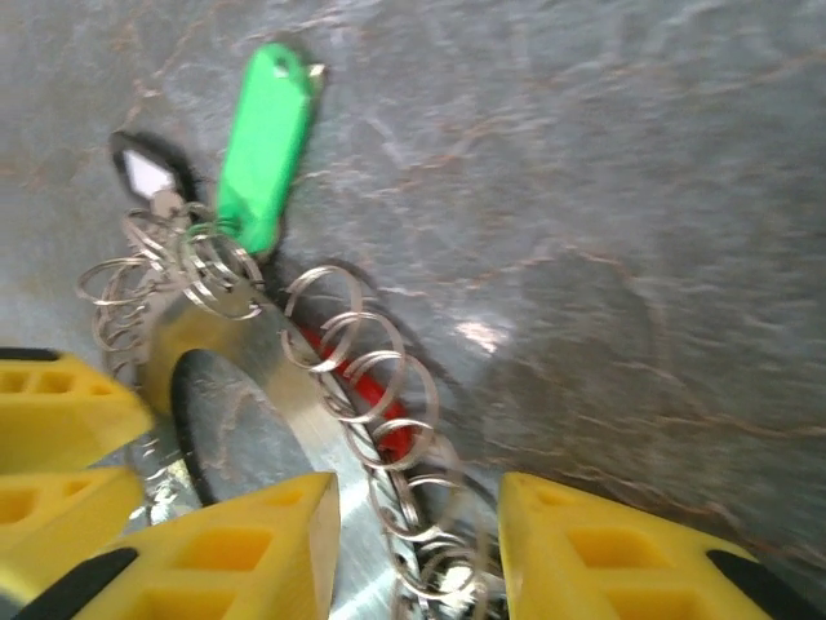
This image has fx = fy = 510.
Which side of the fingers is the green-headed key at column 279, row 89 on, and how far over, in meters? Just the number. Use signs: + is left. 0.029
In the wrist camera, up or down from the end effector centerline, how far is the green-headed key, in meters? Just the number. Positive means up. 0.067
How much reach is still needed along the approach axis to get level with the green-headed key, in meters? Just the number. 0.043
